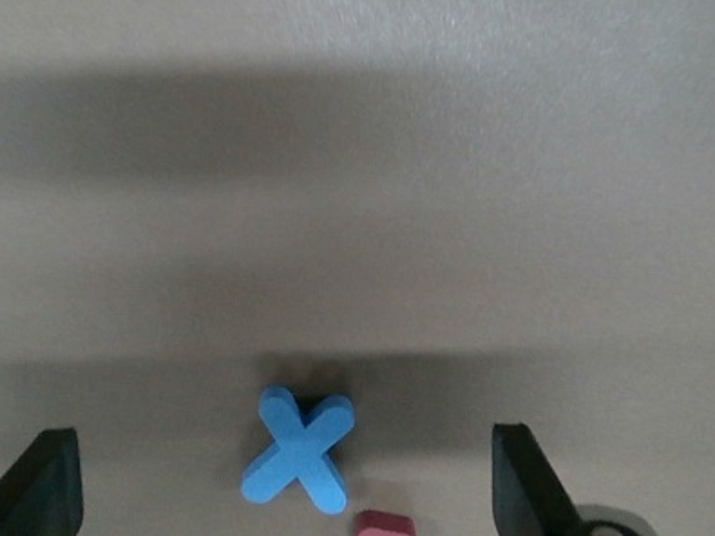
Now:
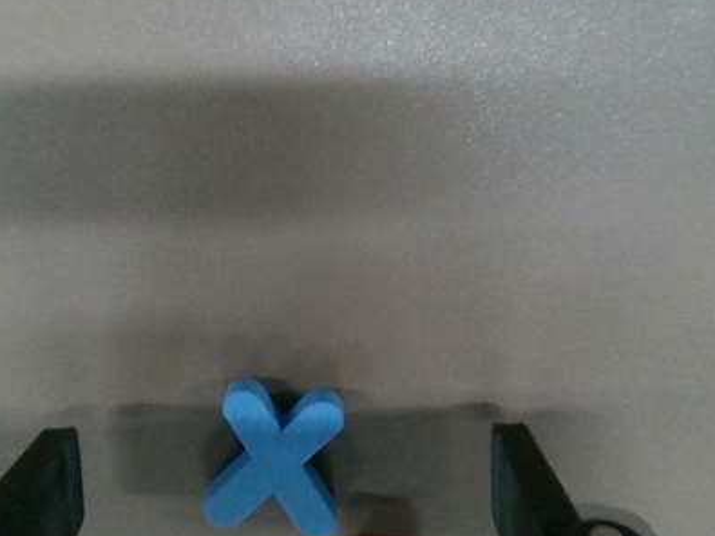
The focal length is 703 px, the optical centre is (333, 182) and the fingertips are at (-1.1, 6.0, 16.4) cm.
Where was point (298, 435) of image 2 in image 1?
[318, 432]
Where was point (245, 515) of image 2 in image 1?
[274, 493]
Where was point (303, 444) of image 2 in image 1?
[321, 439]
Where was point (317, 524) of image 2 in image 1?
[331, 500]
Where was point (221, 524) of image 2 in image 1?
[254, 500]
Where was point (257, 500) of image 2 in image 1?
[284, 482]
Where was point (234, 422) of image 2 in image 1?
[267, 420]
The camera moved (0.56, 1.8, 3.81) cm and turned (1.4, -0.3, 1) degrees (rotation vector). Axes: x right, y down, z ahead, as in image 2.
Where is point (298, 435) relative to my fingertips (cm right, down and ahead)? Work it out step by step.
Same point in image 1: (318, 432)
Lens distortion: small
Without the rotation = (318, 432) rotated by (-1.4, 0.3, -1) degrees = (326, 452)
Parallax in x = 326 − 298 = 28 px
Pixels from centre = 326 − 333 = -7 px
Depth = (focal length × move right − pixels from centre × move ahead) ÷ parallax = (703 × 0.56 − (-7) × 3.81) ÷ 28 = (393.68 − (-26.67)) ÷ 28 = 420.35 ÷ 28 = 15.0 cm
Right of the camera = (x − centre x) × depth ÷ focal length = (298 − 333) × 15.0 ÷ 703 = -0.7 cm
Down from the camera = (y − centre y) × depth ÷ focal length = (435 − 182) × 15.0 ÷ 703 = 5.4 cm
From the fingertips = (right, down, depth) − fingertips = (-0.7, 5.4, 15.0) − (-1.1, 6.0, 16.4) = (0.4, -0.6, -1.4) cm
Between the fingers? yes
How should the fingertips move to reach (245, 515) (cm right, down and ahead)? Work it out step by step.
Same point in image 1: (274, 493)
Lens distortion: small
Without the rotation = (274, 493) rotated by (-1.4, 0.3, -1) degrees = (283, 515)
Parallax in x = 283 − 245 = 38 px
Pixels from centre = 283 − 333 = -50 px
Depth = (focal length × move right − pixels from centre × move ahead) ÷ parallax = (703 × 0.56 − (-50) × 3.81) ÷ 38 = (393.68 − (-190.5)) ÷ 38 = 584.18 ÷ 38 = 15.4 cm
Right of the camera = (x − centre x) × depth ÷ focal length = (245 − 333) × 15.4 ÷ 703 = -1.9 cm
Down from the camera = (y − centre y) × depth ÷ focal length = (515 − 182) × 15.4 ÷ 703 = 7.3 cm
From the fingertips = (right, down, depth) − fingertips = (-1.9, 7.3, 15.4) − (-1.1, 6.0, 16.4) = (-0.8, 1.3, -1.0) cm
Between the fingers? maybe
